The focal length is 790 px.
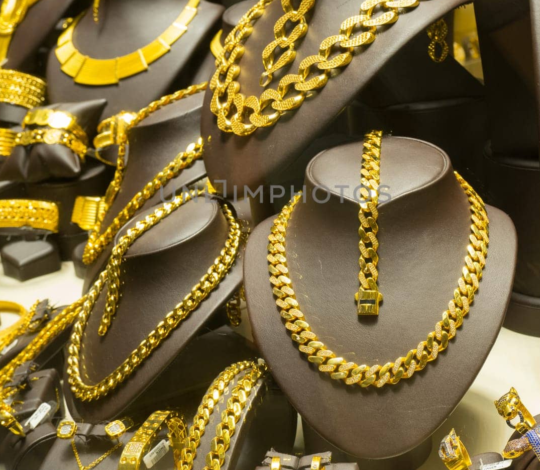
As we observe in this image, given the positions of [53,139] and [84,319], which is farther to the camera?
[53,139]

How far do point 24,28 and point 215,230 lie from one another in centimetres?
92

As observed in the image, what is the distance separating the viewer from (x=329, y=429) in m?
0.76

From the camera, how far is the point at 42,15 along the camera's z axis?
5.28ft

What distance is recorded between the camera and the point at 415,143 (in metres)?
0.90

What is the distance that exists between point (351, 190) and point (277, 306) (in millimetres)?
143

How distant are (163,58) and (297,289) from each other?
2.51ft

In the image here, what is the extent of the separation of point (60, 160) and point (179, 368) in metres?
0.56

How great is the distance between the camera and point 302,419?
31.4 inches

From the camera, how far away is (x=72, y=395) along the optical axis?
977mm

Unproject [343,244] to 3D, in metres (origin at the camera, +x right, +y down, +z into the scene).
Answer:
(0.08, 0.01, 0.82)

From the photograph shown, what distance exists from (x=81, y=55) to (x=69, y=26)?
133 millimetres

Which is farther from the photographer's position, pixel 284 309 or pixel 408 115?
pixel 408 115

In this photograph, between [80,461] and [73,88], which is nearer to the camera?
[80,461]

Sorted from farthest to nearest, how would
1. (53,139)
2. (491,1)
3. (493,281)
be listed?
(53,139), (491,1), (493,281)

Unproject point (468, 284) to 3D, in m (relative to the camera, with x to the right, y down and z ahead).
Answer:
(0.20, 0.05, 0.79)

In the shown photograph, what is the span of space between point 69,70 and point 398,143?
863mm

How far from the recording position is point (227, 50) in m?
1.05

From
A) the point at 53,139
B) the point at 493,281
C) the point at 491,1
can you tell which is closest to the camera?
the point at 493,281

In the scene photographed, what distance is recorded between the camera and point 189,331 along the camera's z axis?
88 centimetres

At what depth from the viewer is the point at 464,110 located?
114 centimetres

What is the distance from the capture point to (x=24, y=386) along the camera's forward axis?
39.9 inches

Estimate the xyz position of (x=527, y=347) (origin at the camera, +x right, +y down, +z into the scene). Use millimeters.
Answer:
(341, 149, 1051)
